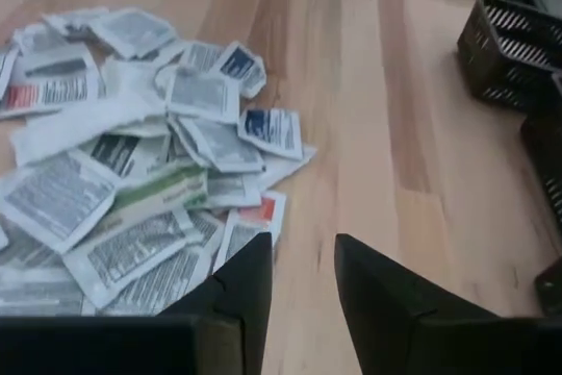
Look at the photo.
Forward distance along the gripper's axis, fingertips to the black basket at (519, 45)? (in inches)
That'd be 12.2in.

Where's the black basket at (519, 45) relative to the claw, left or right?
Right!

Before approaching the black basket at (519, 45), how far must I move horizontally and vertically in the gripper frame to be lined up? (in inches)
Move the gripper 10.4in right and 2.9in up.

